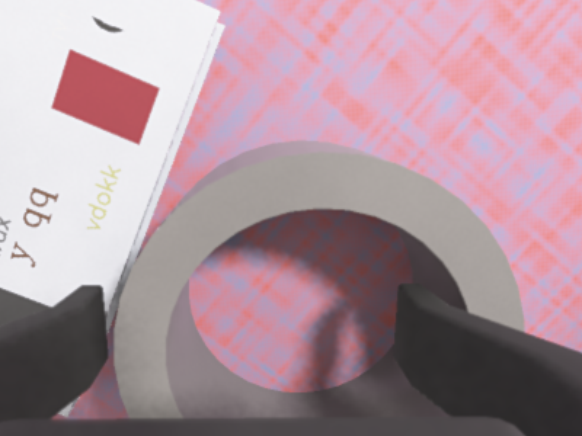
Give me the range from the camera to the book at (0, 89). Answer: 13.0 cm
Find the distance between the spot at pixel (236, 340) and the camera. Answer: 17.4 cm
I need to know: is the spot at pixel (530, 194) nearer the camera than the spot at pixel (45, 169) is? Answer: No
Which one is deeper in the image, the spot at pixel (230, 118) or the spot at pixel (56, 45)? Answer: The spot at pixel (230, 118)
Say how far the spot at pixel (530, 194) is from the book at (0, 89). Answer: 16.1 cm
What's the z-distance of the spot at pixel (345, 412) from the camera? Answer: 16.5 cm
